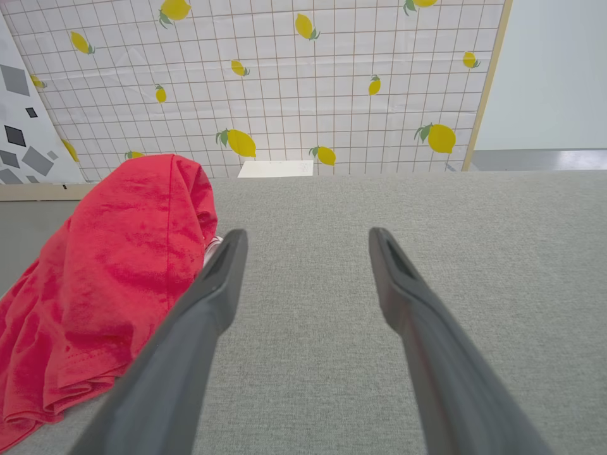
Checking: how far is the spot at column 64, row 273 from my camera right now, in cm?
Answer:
19.0 centimetres
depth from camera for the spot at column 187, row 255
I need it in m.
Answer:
0.225 metres
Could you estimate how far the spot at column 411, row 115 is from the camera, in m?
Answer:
0.844 metres
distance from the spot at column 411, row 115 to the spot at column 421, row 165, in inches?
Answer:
6.6 inches
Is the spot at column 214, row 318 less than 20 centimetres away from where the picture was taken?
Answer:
yes
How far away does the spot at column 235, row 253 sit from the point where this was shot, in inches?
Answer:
3.8 inches
